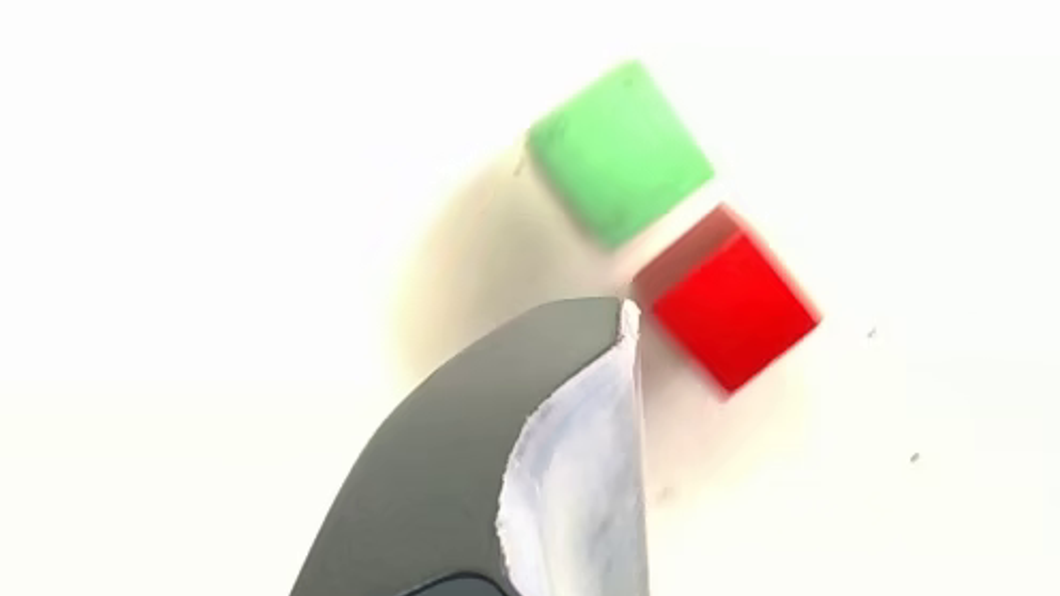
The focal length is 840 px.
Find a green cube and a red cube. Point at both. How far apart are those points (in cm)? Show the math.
Green cube: pixel (616, 150), depth ≈ 23.3 cm
Red cube: pixel (714, 289), depth ≈ 25.1 cm
Gap in the image plane ≈ 4.7 cm
Depth gap = 25.1 - 23.3 = 1.8 cm
Straight-line distance = sqrt(gap in the image plane^2 + depth gap^2) = sqrt(4.7^2 + 1.8^2) = 5.0 cm
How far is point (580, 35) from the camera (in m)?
0.257
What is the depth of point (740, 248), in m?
0.248
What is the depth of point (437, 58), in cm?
25.5
